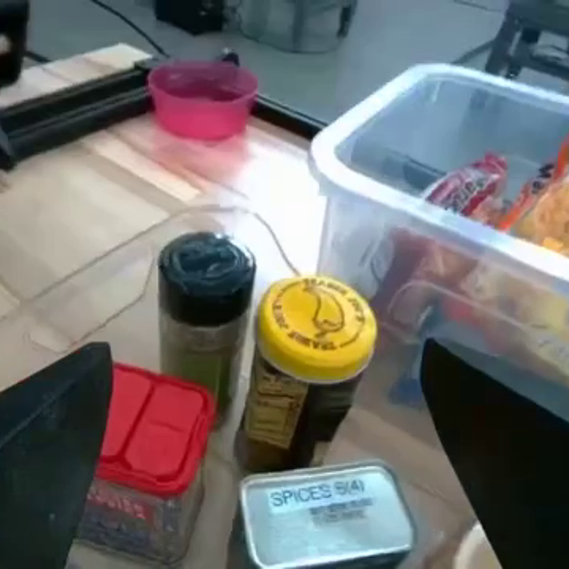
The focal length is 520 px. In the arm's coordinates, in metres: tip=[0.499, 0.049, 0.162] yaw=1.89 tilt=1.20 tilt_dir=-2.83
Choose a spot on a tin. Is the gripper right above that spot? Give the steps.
Tin: at (323, 514)
Going straight down, the gripper lands at: (256, 554)
Offset right in the picture ≈ 0.025 m
Offset up in the picture ≈ 0.014 m
Picture right, in the arm's axes = (cos(yaw), sin(yaw)) = (cos(1.89), sin(1.89)) = (-0.314, 0.949)
Picture up, in the arm's axes = (-sin(yaw), cos(yaw)) = (-0.949, -0.314)
Move = offset right × picture right + offset up × picture up = 0.025 × (-0.314, 0.949) + 0.014 × (-0.949, -0.314) = (-0.021, 0.019) m
New position = tip + move = (0.499, 0.049) + (-0.021, 0.019) = (0.478, 0.068) m
Length of the move = √((-0.021)² + 0.019²) = 0.028 m
Lined up (within 0.02 m)? 0.028 ≥ 0.02, so no
